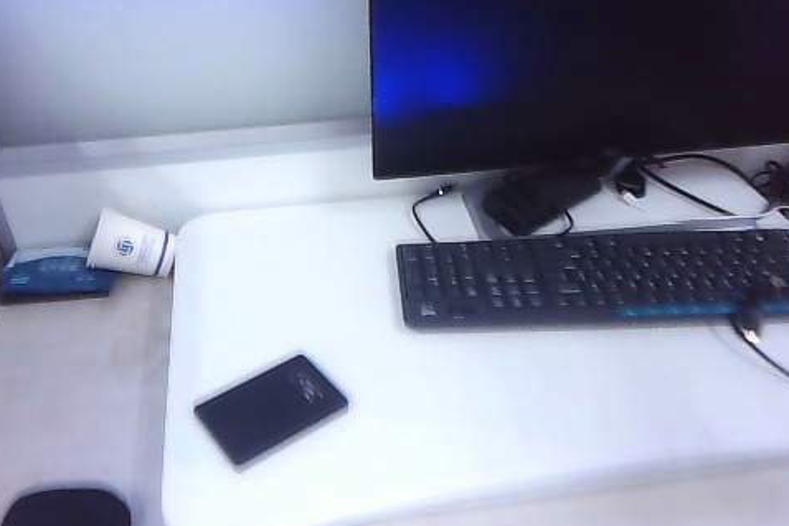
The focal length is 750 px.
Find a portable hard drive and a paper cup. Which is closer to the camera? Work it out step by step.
Portable hard drive: at (271, 409), depth ≈ 67.5 cm
Paper cup: at (132, 243), depth ≈ 89.2 cm
Comparison: 67.5 < 89.2
Closer to the camera: portable hard drive
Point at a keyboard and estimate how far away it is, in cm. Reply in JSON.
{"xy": [613, 277], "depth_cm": 79.4}
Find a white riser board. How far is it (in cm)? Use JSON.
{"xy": [499, 432], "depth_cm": 66.2}
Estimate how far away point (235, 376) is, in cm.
72.3
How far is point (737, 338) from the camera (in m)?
0.747
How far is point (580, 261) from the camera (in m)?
0.816
